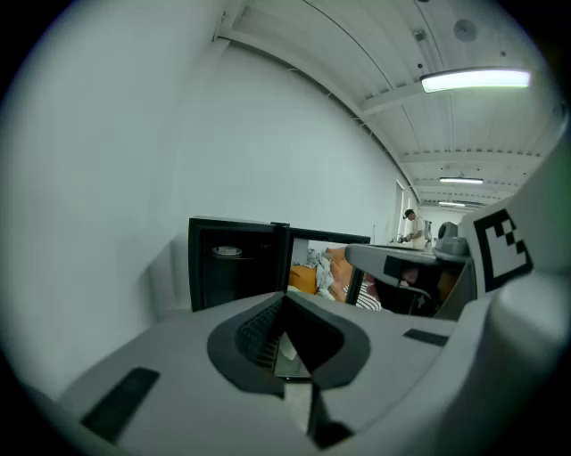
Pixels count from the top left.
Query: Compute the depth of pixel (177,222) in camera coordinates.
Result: roughly 28.3in
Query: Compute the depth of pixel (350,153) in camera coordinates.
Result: roughly 62.7in
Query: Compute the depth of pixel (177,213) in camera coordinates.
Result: roughly 27.9in
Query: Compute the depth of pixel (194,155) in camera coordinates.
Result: roughly 28.4in
